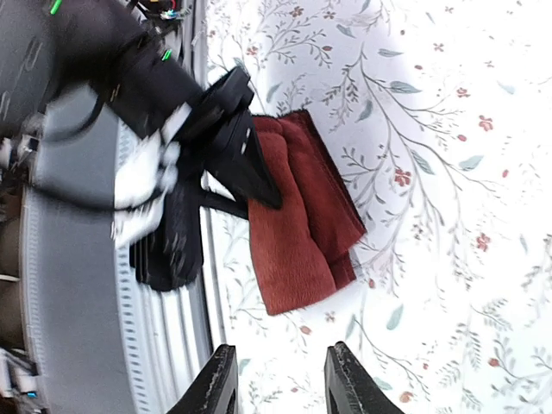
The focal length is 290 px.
How far away is the towel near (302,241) from the hand's fingertips?
(A) 24.2 cm
(B) 12.5 cm
(C) 6.5 cm
(B) 12.5 cm
